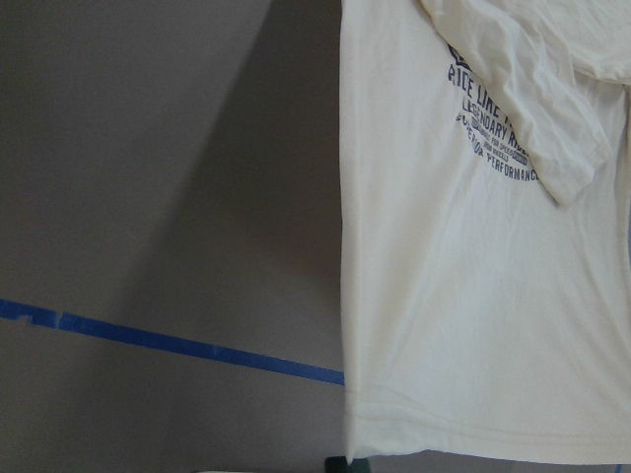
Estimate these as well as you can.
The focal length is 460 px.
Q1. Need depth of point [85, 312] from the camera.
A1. 289 mm.

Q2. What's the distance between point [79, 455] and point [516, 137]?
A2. 408 mm or so.

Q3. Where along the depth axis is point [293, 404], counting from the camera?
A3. It's roughly 355 mm from the lens.

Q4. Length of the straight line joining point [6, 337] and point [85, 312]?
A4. I'd say 43 mm.

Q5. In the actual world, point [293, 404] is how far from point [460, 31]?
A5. Around 321 mm.

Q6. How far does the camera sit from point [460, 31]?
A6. It's about 362 mm away.

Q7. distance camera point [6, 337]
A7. The depth is 266 mm.

